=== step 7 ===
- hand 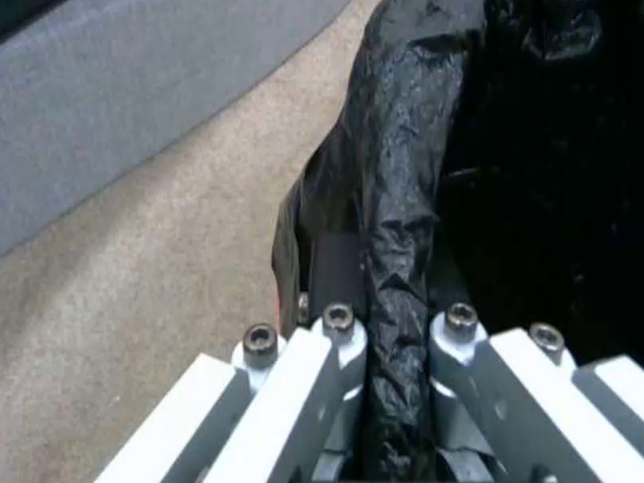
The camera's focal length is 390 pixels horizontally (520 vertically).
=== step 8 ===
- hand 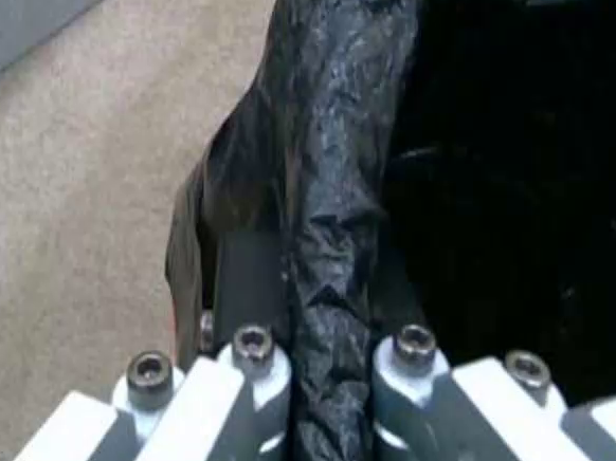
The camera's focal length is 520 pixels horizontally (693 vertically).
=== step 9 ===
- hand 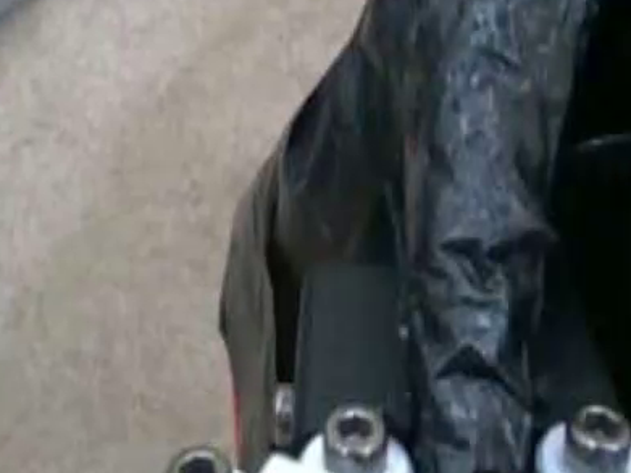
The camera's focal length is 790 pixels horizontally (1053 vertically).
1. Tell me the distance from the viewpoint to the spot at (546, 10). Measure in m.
0.112
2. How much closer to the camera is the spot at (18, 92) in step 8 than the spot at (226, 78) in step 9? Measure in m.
0.088
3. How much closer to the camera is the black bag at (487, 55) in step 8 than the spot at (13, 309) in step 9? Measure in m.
0.315
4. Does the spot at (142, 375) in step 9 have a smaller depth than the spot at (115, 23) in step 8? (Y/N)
Y
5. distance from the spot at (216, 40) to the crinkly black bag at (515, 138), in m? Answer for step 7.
0.414
